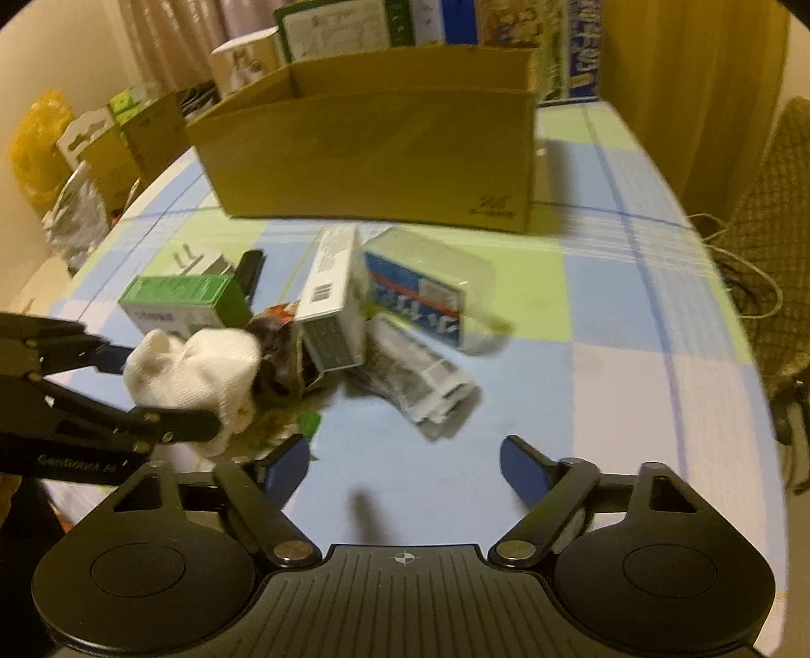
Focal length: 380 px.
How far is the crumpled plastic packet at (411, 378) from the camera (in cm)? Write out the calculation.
Actual span: about 7.5 cm
Opposite edges: (367, 343), (465, 420)
Apparent span = sqrt((465 - 367)^2 + (420 - 343)^2) = 125 px
Depth = focal length * actual span / apparent span = 380 * 7.5 / 125 = 22.8 cm
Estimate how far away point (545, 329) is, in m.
0.252
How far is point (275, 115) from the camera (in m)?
0.270
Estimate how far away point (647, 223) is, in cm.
31.2
